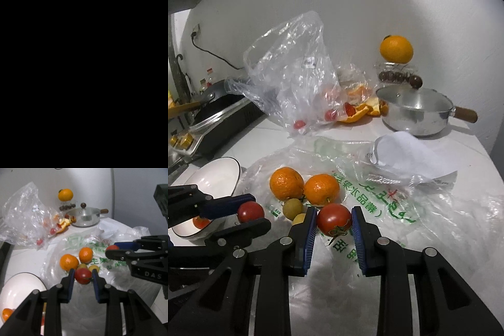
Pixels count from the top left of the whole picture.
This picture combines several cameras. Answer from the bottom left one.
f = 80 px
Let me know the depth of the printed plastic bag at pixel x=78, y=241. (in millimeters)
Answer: 204 mm.
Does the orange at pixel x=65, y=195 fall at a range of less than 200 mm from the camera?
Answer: No.
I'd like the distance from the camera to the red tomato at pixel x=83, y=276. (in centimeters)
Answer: 10.8 cm.
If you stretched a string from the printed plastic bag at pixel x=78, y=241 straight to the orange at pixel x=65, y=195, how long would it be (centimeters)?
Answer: 36.4 cm.
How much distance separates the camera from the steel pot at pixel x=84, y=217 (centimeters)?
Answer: 32.1 cm.
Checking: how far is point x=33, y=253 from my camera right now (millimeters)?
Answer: 255 mm.
